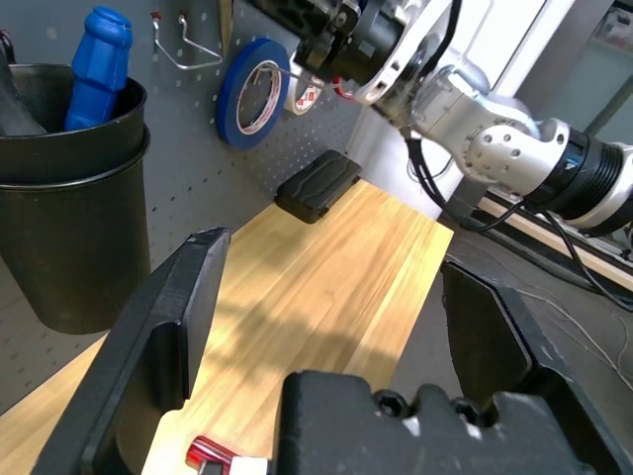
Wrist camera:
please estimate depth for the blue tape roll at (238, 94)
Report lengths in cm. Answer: 37.0 centimetres.
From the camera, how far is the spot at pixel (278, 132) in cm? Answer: Roughly 51.1 centimetres.
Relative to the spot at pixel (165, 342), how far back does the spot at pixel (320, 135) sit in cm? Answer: 58.2 centimetres farther.
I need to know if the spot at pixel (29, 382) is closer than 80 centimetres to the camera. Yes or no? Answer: Yes.
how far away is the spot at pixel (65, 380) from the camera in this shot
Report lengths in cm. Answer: It's about 37.6 centimetres away.
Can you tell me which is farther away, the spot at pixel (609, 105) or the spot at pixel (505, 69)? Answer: The spot at pixel (609, 105), it's more distant.
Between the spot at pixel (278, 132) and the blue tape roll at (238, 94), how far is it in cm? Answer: That's roughly 14.3 centimetres.
